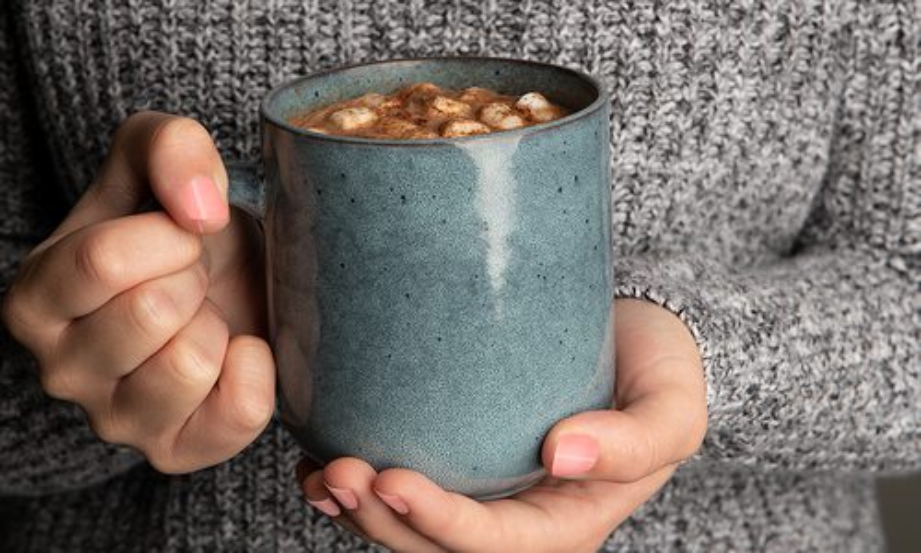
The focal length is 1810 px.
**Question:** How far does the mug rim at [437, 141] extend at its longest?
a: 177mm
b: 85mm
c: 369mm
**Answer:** b: 85mm

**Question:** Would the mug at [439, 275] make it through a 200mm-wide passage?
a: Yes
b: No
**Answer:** a: Yes

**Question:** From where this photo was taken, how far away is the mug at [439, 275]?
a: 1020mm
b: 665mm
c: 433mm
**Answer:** c: 433mm

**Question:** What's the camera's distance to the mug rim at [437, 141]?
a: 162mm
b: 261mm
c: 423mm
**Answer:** c: 423mm

